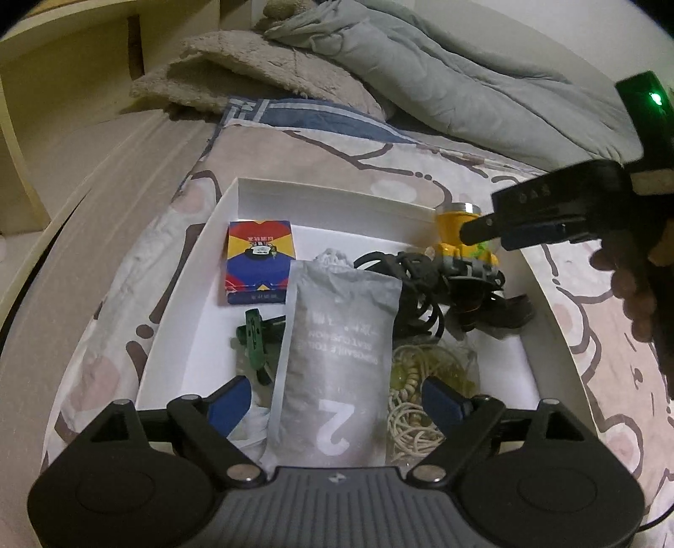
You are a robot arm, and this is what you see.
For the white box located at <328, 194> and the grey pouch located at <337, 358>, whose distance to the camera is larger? the white box
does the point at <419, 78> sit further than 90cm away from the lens no
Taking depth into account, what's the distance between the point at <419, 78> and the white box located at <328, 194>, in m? ~0.432m
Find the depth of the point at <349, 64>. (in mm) ~462mm
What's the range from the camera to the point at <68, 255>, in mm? ~256mm
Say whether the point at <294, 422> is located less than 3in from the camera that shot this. no
